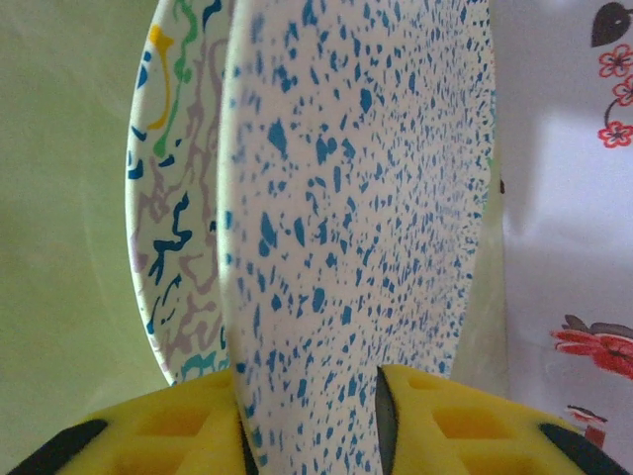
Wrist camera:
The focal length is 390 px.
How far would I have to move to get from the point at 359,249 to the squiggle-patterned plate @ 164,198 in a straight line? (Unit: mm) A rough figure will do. That's roughly 58 millimeters.
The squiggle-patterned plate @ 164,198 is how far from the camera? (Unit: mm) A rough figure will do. Roughly 95 millimeters.
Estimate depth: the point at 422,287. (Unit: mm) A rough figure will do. About 189 millimeters from the camera.
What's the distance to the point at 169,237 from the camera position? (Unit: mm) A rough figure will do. The camera is 99 millimeters from the point at 169,237.
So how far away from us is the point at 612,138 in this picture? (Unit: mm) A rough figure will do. About 270 millimeters.
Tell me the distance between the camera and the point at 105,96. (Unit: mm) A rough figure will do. I'd say 94 millimeters.
